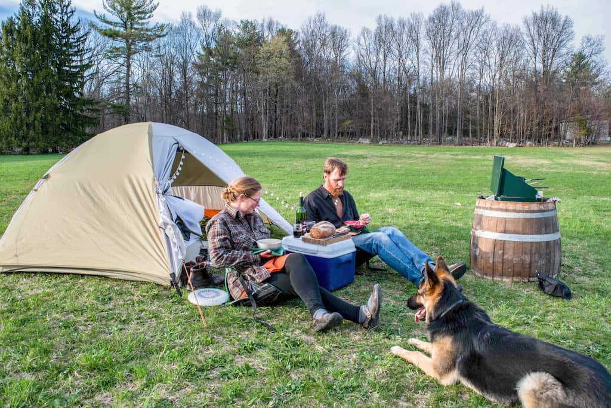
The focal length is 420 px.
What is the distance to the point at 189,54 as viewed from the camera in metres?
40.6

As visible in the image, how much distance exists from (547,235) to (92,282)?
497 cm

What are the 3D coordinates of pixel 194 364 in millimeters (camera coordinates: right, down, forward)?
(-797, 1149, 2980)

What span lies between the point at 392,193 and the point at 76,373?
32.0ft

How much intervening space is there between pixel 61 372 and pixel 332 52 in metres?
50.1

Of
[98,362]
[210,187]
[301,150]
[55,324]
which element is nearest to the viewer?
[98,362]

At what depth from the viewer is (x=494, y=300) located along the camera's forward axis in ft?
13.8

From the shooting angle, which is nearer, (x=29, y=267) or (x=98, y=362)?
(x=98, y=362)

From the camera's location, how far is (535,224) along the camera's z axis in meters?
4.38

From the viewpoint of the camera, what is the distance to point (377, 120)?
46.0 meters

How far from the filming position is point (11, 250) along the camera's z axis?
4.89 meters

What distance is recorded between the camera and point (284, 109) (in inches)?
1874

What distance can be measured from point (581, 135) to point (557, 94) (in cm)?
488

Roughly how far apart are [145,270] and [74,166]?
1.76m

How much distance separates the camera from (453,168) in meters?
19.5

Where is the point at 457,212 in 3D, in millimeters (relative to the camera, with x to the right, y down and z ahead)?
(3305, 181, 9023)

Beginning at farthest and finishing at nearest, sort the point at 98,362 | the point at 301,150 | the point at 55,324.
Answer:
the point at 301,150, the point at 55,324, the point at 98,362

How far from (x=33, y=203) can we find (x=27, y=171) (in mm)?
12815

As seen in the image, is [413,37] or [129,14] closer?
[129,14]

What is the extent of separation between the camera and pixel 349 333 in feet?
11.5

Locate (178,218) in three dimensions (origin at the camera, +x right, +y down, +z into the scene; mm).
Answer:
(-1608, 181, 5254)

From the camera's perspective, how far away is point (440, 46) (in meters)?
45.8
